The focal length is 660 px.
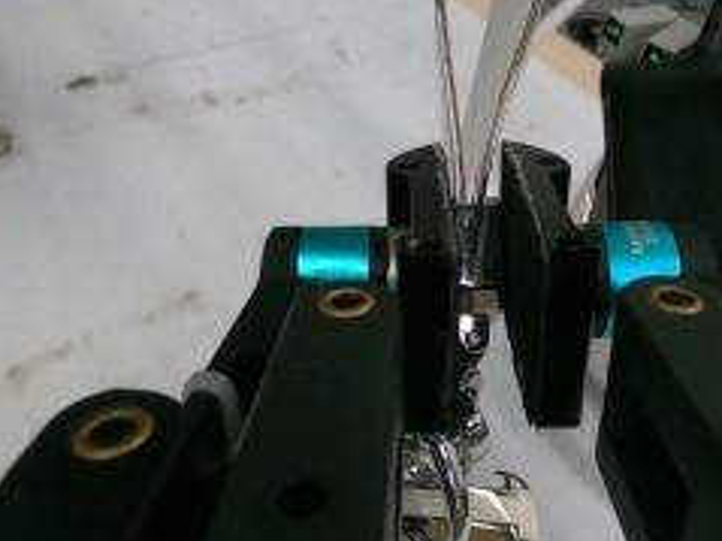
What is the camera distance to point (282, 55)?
42.6cm

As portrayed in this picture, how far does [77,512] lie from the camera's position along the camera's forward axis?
2.07 inches

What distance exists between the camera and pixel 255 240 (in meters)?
0.313

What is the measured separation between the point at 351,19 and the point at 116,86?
0.566 ft

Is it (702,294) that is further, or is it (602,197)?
(602,197)

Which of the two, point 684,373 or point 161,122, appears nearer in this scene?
point 684,373

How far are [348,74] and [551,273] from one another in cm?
35.8

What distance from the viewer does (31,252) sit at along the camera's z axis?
29.9 cm

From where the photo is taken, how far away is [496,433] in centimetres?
25.4

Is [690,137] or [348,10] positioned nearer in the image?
[690,137]

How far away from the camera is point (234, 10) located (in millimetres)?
461

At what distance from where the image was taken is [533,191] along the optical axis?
9.7cm

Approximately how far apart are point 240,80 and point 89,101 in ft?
0.279

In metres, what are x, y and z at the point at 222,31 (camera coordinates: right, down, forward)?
(-0.091, -0.159, 0.438)

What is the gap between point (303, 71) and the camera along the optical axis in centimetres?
41.6

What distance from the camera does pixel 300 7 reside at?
1.551 feet

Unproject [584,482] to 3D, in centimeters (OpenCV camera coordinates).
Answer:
(8.4, 7.9, 24.3)

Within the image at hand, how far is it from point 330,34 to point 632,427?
422 mm

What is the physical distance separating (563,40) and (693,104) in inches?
12.12

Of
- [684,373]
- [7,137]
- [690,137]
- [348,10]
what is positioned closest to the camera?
[684,373]

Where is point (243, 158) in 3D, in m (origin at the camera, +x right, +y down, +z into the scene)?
(-0.062, -0.060, 0.353)

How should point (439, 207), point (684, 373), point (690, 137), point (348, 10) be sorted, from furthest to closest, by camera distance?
1. point (348, 10)
2. point (690, 137)
3. point (439, 207)
4. point (684, 373)

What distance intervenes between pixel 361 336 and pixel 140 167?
0.984 ft
